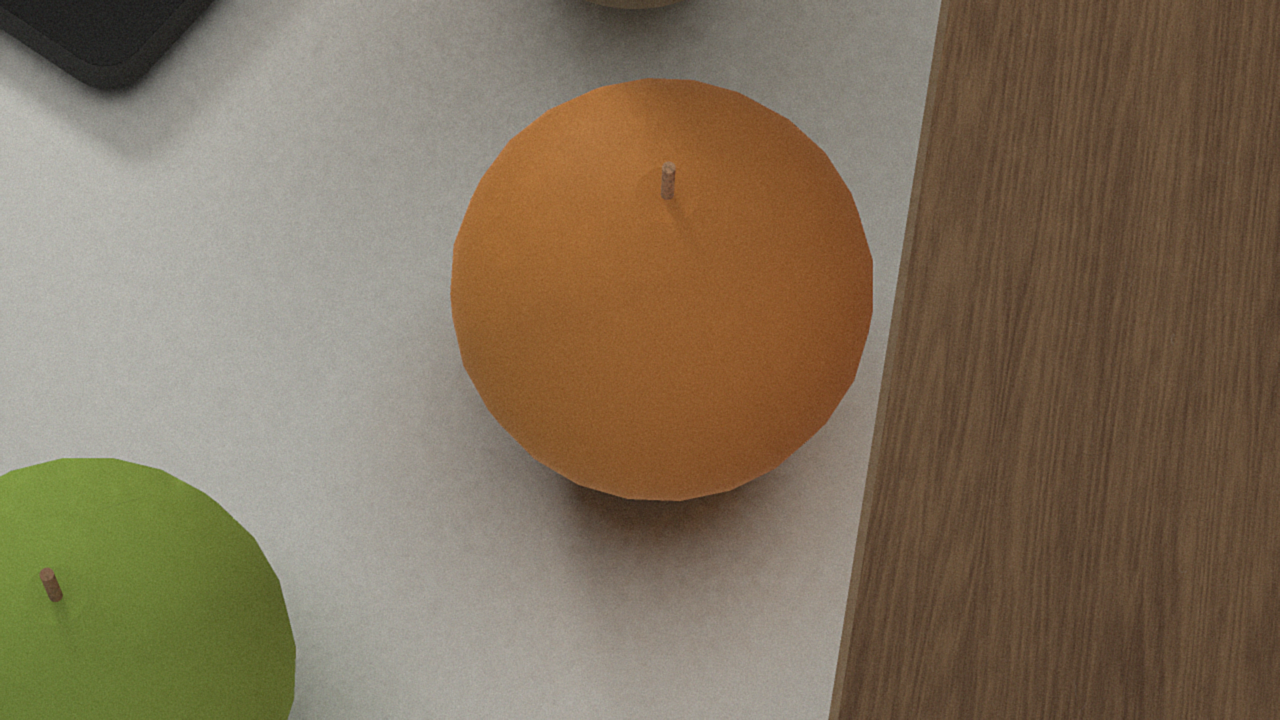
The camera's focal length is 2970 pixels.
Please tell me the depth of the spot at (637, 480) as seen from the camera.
57.5 cm
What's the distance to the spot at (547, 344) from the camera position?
55.9 cm
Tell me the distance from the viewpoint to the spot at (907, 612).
144.1 cm
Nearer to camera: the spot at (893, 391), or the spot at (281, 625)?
the spot at (281, 625)
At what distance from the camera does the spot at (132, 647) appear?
52.5 cm
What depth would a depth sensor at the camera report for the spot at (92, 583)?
52.8 cm
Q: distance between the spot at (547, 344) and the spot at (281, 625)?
7.2 cm
